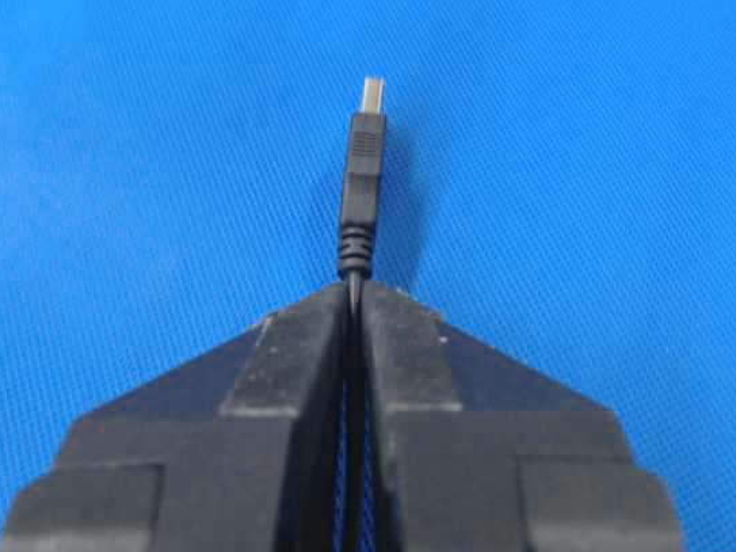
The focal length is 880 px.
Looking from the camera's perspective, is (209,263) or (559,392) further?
(209,263)

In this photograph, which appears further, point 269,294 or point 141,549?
point 269,294

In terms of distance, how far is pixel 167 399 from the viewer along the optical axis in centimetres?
10.2

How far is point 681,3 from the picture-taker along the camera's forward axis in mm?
212

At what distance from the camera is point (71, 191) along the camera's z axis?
7.22 inches

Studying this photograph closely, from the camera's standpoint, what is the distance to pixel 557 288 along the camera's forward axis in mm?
173

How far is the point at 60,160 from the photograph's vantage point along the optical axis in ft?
0.615

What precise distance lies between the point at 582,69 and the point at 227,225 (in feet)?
0.290

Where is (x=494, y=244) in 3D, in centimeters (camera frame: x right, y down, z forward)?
(2.5, -0.6, 17.8)

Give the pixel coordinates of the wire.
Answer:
(361,191)

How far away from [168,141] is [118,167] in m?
0.012

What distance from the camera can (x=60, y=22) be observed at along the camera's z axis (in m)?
0.207

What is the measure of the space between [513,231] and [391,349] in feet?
0.214

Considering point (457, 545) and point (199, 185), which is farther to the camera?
point (199, 185)

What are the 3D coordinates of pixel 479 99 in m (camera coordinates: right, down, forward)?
(0.025, -0.039, 0.197)

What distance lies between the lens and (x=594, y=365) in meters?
0.164

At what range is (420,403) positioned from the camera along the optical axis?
0.102 metres

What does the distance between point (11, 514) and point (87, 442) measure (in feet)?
0.037
